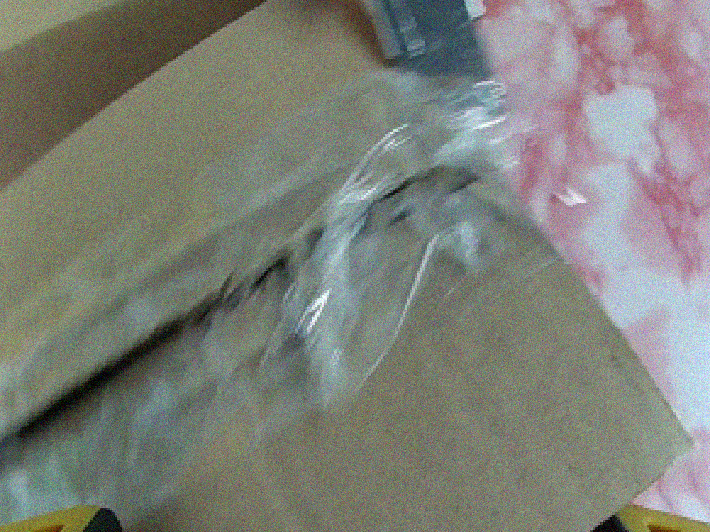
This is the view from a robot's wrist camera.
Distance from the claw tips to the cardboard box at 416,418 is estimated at 1.0 inches.
